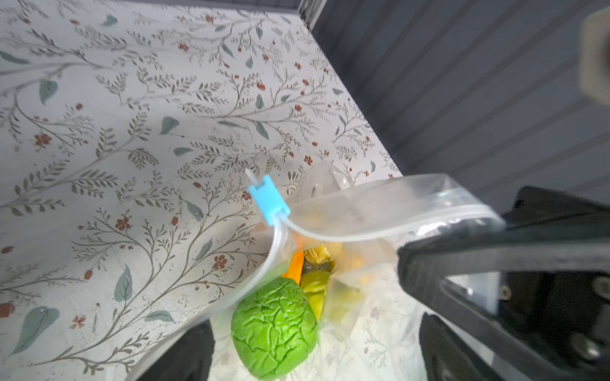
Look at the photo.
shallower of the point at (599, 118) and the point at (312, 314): point at (312, 314)
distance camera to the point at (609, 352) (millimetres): 77
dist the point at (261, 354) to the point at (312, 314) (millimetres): 47
